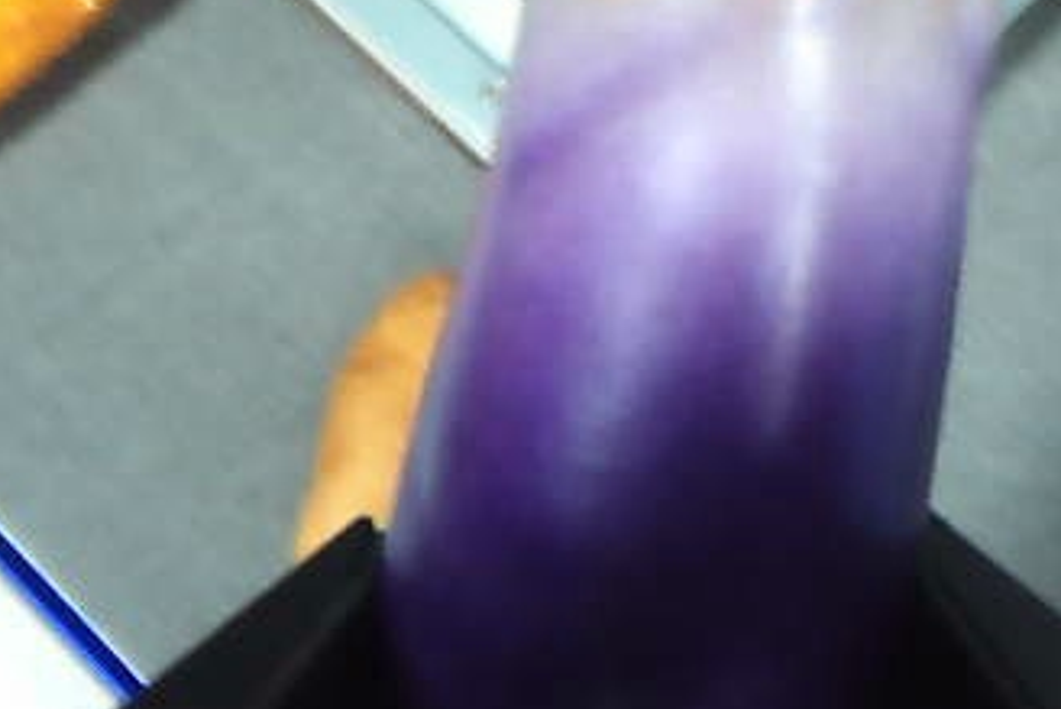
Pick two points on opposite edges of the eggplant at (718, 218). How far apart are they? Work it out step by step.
True size ≈ 3.3 cm
Endpoints: (487, 194), (963, 245)
Size in pixels = √((963 - 487)² + (245 - 194)²) = 479 px
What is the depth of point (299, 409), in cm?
39.1
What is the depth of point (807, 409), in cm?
9.2
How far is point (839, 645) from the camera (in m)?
0.095
